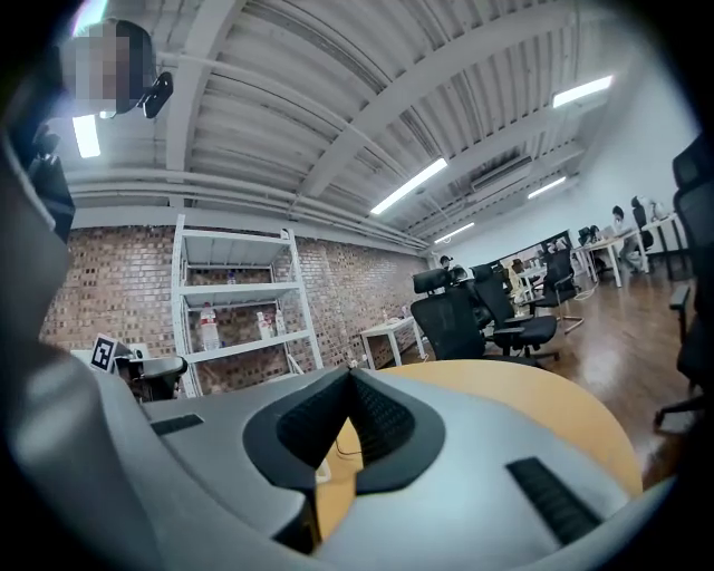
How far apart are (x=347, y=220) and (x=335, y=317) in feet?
5.162

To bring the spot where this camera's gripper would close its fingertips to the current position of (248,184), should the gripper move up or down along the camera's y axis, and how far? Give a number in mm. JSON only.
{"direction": "up", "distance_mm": 1056}

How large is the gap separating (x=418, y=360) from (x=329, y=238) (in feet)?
7.872

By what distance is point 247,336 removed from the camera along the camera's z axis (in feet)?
4.723

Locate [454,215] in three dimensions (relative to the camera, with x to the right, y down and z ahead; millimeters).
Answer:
(2447, -1704, 3691)

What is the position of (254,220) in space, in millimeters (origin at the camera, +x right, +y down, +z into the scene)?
(-1277, -803, 1862)

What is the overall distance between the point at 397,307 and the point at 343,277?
4.558 ft

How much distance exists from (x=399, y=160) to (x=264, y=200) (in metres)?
1.891

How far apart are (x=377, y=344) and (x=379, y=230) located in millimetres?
2165

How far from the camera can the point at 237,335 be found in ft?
4.525

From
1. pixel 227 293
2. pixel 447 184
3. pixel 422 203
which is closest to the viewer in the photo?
pixel 227 293

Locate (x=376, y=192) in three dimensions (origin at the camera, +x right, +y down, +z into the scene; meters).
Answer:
(0.342, -1.564, 2.656)

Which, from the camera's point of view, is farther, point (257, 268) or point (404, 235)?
point (404, 235)

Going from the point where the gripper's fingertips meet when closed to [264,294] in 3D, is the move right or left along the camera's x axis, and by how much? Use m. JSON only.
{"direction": "left", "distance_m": 0.789}

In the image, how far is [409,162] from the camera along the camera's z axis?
6.946ft

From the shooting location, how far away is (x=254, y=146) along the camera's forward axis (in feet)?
4.313

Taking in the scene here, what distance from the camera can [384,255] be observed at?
358.6 cm

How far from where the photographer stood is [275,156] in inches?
60.26

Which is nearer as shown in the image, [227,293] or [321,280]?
[227,293]

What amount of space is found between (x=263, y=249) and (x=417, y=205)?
315.4cm

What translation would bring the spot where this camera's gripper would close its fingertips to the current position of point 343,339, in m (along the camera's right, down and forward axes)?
(-0.175, 0.705, 2.117)

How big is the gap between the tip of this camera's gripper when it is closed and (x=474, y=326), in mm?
1383

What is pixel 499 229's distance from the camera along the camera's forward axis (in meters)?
3.428

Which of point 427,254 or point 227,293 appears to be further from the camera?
point 427,254

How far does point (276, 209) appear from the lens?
1.843m

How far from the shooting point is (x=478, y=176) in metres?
2.655

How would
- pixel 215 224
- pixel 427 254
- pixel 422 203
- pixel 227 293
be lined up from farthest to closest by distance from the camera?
pixel 427 254, pixel 422 203, pixel 215 224, pixel 227 293
